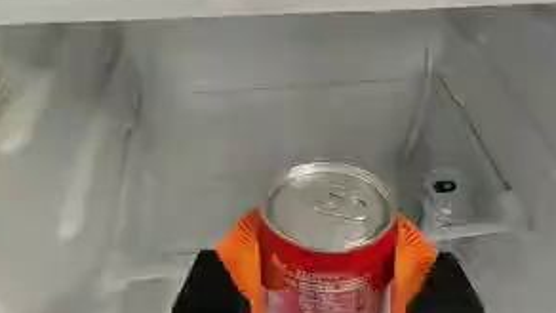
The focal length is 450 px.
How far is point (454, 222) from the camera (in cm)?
48.1
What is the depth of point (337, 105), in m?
0.618
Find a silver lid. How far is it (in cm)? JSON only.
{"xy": [328, 207], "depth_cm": 18.2}
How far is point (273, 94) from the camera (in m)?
0.591
